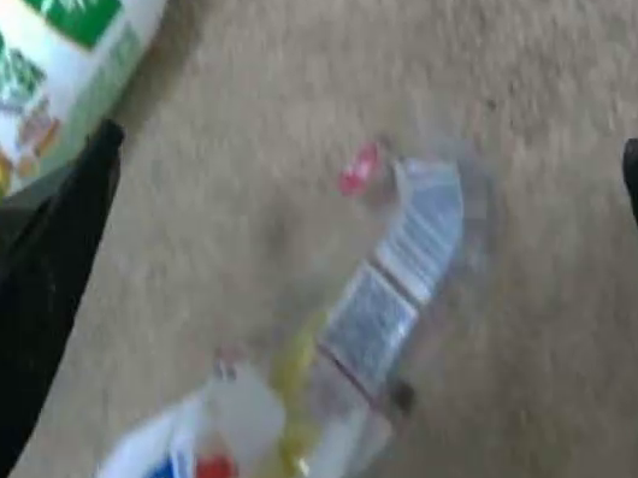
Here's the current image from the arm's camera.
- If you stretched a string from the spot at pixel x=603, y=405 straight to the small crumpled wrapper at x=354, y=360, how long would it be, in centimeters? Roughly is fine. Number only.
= 7
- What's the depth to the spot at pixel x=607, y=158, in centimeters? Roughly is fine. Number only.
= 17
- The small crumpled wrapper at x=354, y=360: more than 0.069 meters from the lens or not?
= Yes.
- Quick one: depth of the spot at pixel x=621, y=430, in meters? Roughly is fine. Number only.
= 0.16
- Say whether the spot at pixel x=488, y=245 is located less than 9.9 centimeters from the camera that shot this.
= No.
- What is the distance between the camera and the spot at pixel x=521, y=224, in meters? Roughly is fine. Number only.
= 0.17
